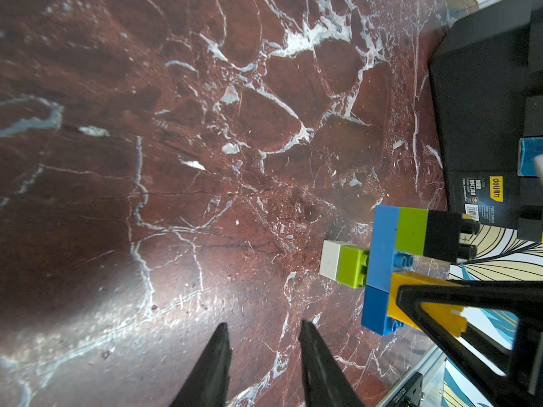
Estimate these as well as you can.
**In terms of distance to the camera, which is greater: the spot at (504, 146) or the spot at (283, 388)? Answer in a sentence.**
The spot at (504, 146) is further.

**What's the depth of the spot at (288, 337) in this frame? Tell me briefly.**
Roughly 20.7 centimetres from the viewpoint.

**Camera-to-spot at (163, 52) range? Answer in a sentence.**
The spot at (163, 52) sits about 12.0 centimetres away.

